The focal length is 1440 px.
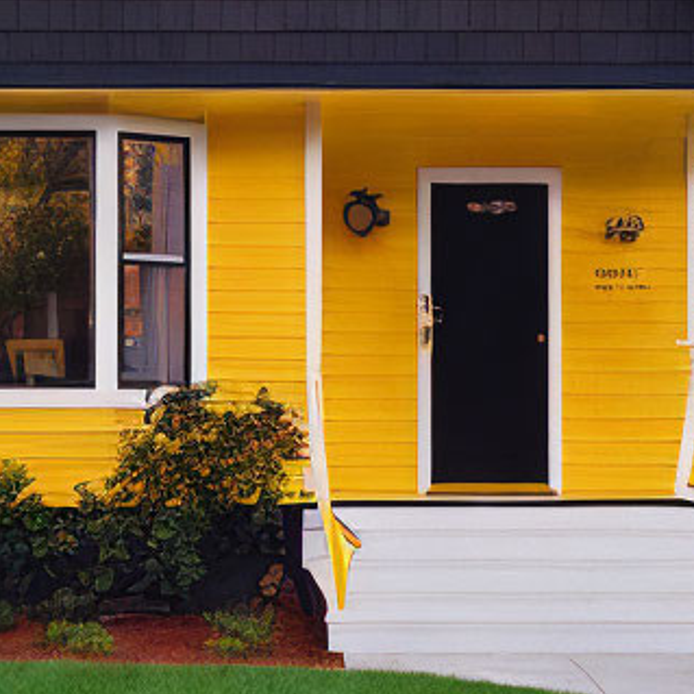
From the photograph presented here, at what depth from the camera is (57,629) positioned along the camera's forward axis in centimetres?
776

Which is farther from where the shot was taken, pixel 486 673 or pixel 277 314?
pixel 277 314

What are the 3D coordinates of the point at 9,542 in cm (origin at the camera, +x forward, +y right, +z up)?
(826, -191, -110)

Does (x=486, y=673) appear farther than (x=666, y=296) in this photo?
No

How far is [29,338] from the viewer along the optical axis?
28.3ft

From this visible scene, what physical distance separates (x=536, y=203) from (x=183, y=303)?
8.81 ft

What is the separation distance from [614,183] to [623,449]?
1835 millimetres

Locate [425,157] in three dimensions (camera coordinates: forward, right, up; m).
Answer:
(9.97, 0.54, 1.32)

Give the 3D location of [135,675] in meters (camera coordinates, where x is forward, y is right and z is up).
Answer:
(6.68, -0.96, -1.49)

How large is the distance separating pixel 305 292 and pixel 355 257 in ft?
3.61

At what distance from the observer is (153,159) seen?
8826 mm

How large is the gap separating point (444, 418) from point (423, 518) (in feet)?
5.76

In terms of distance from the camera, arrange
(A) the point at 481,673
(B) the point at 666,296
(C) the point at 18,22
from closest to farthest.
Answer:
(A) the point at 481,673 < (C) the point at 18,22 < (B) the point at 666,296

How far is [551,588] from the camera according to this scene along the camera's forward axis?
314 inches

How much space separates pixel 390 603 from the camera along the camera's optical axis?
7834mm

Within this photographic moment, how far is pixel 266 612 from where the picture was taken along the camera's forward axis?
8.11 meters

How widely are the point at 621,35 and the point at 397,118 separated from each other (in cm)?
177

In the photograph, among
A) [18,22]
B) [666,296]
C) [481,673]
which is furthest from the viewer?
[666,296]

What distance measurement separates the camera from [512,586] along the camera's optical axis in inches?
314

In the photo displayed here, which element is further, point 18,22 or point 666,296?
point 666,296

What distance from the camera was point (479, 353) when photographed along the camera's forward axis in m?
10.1

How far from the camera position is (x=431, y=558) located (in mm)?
8056

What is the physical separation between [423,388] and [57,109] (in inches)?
124
